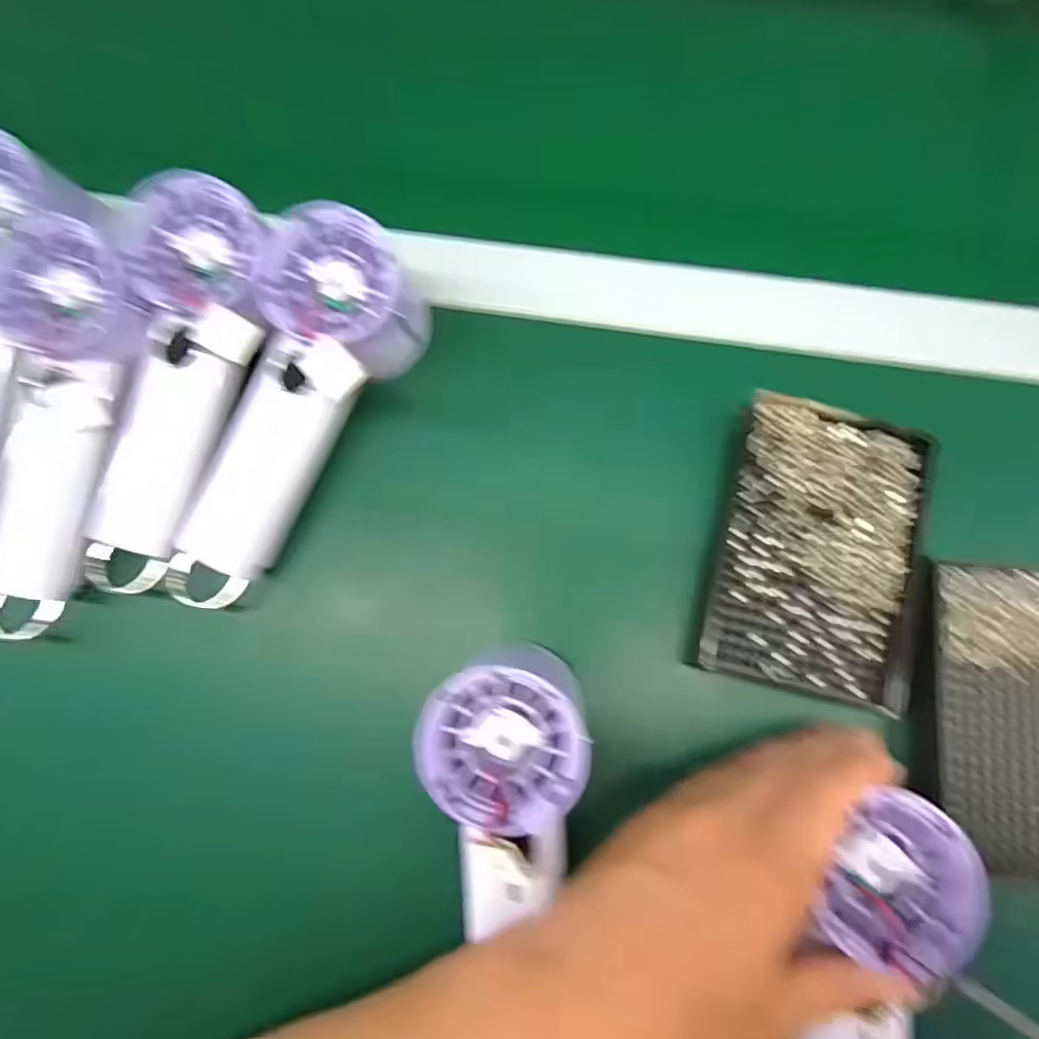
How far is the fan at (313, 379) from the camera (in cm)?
28.2
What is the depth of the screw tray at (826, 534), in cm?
28.4
